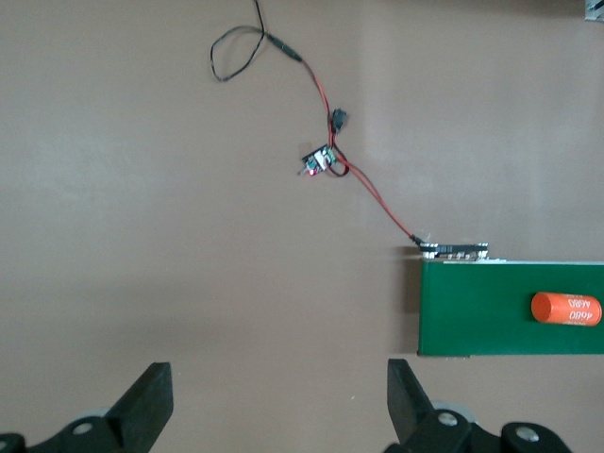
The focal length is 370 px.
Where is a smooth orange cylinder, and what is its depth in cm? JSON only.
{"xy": [550, 307], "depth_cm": 55.0}
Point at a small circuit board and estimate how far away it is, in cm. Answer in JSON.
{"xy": [322, 158], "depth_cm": 61.1}
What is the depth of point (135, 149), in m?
0.608
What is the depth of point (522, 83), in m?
0.632
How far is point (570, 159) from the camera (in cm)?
64.2
